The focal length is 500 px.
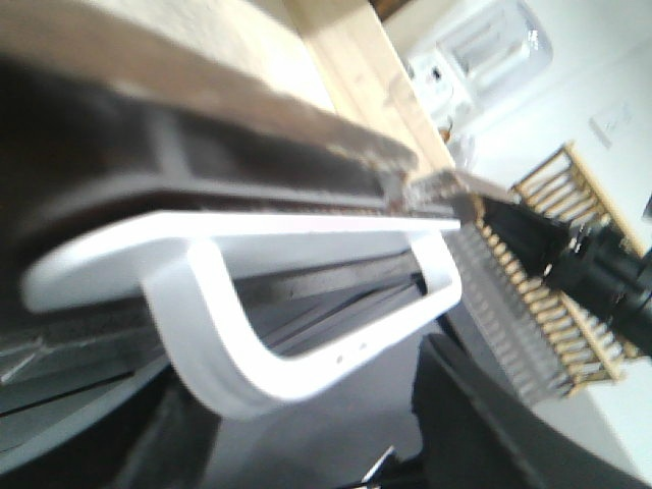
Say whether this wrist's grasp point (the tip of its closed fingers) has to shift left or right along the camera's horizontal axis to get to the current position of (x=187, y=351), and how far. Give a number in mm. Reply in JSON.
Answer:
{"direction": "left", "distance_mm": 24}

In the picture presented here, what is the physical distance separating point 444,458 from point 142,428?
5.8cm

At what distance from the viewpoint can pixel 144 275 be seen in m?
0.09

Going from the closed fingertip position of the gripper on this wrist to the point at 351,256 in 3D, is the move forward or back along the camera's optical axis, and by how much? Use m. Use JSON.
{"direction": "forward", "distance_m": 0.059}

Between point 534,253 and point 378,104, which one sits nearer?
point 378,104

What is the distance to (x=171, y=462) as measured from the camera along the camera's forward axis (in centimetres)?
7.4

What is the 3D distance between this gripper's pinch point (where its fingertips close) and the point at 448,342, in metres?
0.03

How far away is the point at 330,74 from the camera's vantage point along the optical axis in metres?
0.36

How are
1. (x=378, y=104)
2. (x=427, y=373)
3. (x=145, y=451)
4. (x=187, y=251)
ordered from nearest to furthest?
(x=145, y=451) < (x=187, y=251) < (x=427, y=373) < (x=378, y=104)

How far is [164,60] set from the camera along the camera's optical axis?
0.06 m

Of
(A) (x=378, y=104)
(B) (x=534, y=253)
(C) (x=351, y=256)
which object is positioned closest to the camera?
(C) (x=351, y=256)

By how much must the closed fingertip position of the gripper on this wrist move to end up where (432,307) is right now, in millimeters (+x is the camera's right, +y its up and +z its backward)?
(36, 5, -55)

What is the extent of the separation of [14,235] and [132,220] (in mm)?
17

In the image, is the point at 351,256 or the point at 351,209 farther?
the point at 351,256

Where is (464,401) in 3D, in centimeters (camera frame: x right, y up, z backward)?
(2.4, -3.1, -8.8)

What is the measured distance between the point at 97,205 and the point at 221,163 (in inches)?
0.73

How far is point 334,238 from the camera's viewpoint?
5.10 inches

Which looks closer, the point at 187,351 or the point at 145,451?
the point at 145,451

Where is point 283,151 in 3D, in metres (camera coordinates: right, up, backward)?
(-0.007, 0.012, -0.082)

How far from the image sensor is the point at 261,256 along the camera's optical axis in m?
0.12

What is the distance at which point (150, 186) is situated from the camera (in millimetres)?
73

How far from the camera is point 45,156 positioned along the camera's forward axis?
5.9 cm

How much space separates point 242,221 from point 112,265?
0.076 ft

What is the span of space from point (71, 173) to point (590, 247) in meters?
0.43

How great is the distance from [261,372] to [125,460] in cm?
2.8

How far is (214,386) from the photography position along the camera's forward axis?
8.9 centimetres

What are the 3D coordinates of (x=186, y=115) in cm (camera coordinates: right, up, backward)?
(-1.7, 1.3, -6.2)
